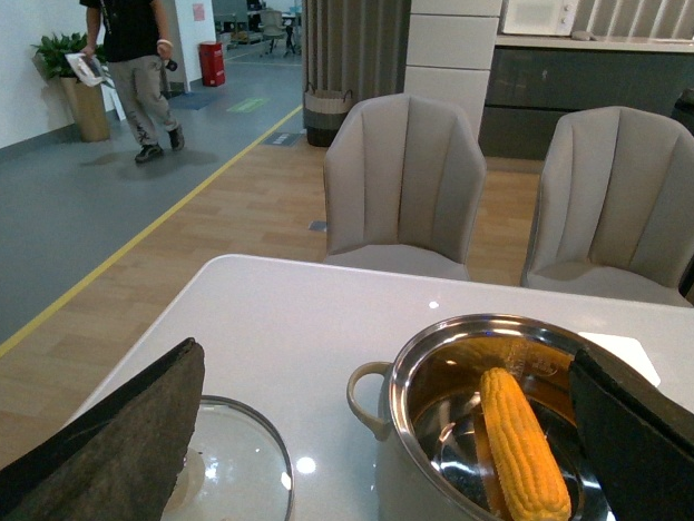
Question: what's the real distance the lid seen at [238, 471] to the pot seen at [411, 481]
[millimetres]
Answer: Best guess: 216 mm.

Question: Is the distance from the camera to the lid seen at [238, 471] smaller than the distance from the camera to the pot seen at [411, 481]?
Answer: no

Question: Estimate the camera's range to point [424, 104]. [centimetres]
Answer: Approximately 135.0 cm.

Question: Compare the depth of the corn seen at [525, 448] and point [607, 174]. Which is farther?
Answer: Point [607, 174] is farther.

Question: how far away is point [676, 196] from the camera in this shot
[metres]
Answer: I'd estimate 1.249 m.

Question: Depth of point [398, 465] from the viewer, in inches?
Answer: Approximately 13.8 in.

